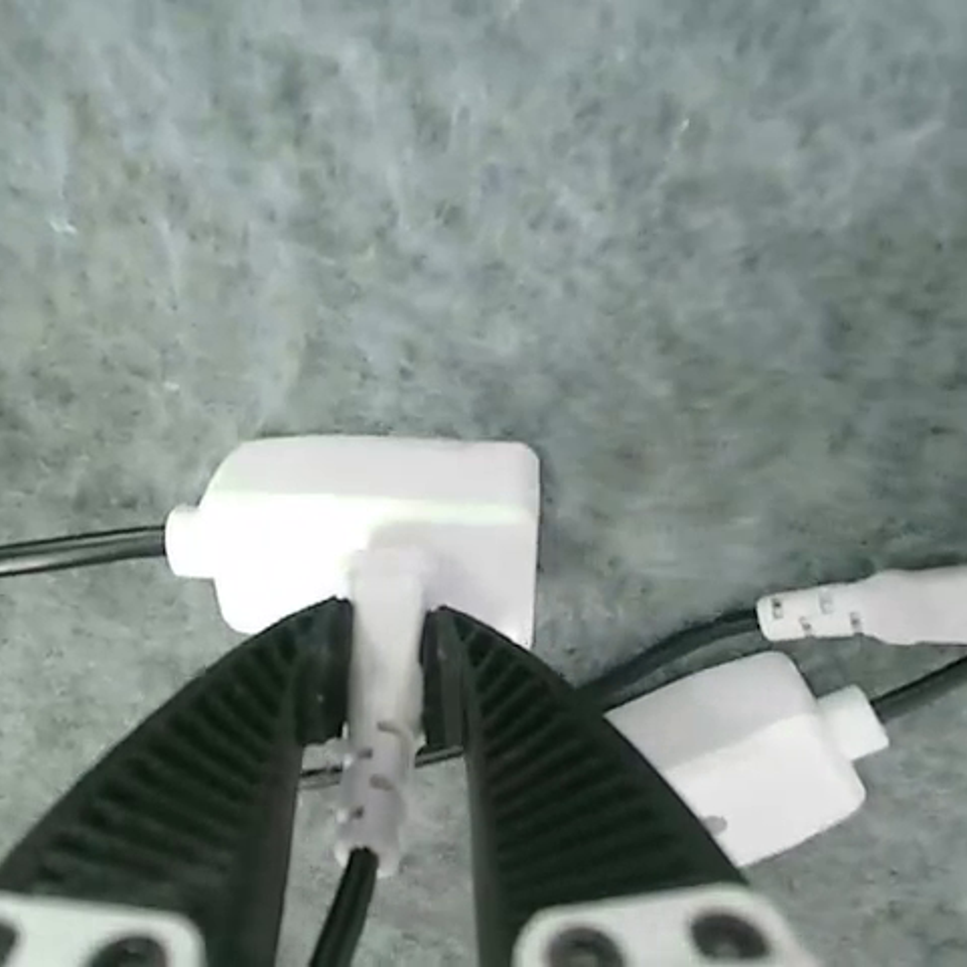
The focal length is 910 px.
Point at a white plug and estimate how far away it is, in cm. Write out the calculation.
Pixel: (756, 754)
Edge pixels: (718, 667), (804, 840)
Span in pixels = √((804 − 718)² + (840 − 667)²) = 193 px
Actual span ≈ 3.1 cm
Distance = focal length × actual span / span in pixels = 910 × 3.1 / 193 = 14.6 cm
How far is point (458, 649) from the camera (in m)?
0.119
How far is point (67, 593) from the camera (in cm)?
16.3
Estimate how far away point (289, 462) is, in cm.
13.5
